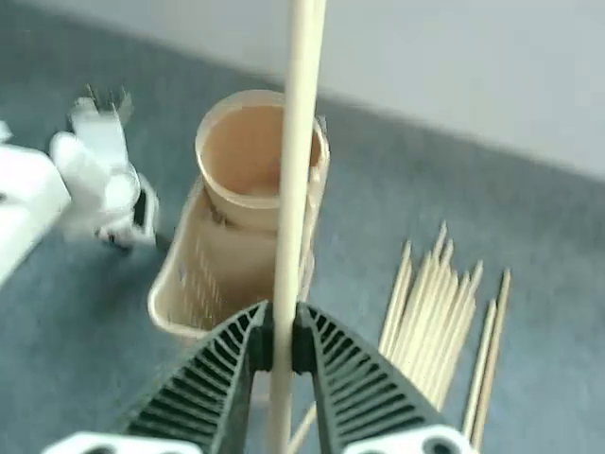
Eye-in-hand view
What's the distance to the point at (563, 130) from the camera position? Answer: Roughly 46.0 cm
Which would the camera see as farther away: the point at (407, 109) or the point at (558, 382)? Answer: The point at (407, 109)
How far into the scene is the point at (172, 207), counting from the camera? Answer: Roughly 43.5 cm
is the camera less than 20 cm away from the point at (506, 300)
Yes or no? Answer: No
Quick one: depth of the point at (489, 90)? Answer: Roughly 45.0 cm
